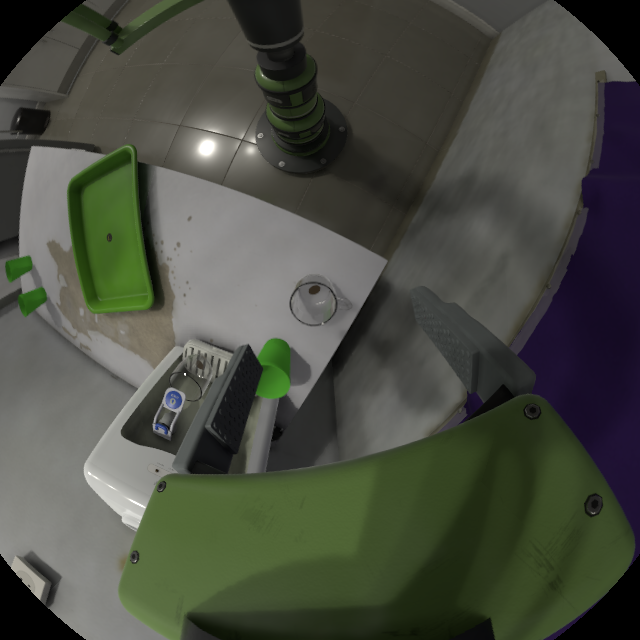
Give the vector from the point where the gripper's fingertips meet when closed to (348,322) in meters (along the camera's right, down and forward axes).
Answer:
(0.047, -0.003, 0.310)

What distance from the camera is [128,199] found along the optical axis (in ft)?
1.100

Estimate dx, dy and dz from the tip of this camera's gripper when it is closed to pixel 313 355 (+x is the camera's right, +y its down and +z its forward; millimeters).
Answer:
(-20, 65, 342)

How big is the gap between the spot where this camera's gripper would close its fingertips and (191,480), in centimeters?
11.2

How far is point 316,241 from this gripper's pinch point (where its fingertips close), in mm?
283

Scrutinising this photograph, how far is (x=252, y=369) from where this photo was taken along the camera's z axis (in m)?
0.142

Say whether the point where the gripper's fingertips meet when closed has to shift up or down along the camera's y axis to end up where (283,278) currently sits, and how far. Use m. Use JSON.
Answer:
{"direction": "up", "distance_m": 0.082}

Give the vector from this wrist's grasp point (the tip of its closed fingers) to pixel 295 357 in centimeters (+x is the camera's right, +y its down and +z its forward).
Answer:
(-5.8, 7.0, 34.4)

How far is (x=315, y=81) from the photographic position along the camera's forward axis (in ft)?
1.308

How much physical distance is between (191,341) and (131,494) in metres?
0.321

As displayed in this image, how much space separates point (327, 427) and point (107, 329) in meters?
0.783

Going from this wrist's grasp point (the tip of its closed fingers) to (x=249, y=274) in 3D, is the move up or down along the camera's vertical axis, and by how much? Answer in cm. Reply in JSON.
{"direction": "up", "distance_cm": 9.0}

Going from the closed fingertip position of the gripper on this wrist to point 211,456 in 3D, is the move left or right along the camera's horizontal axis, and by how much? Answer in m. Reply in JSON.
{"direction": "left", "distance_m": 0.053}

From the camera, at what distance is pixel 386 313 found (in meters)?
0.853

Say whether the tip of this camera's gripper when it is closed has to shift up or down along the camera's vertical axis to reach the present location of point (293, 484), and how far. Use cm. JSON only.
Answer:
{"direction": "down", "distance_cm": 2.6}

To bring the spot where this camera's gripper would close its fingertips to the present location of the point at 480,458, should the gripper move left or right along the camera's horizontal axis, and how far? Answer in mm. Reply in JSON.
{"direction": "right", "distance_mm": 21}

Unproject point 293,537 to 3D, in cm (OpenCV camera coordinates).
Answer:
(-0.5, 3.9, 3.0)

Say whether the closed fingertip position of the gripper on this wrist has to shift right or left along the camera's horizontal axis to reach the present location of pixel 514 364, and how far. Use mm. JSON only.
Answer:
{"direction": "right", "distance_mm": 54}

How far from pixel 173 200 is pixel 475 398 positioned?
619mm

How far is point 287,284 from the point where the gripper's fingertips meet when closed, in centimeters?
29.4
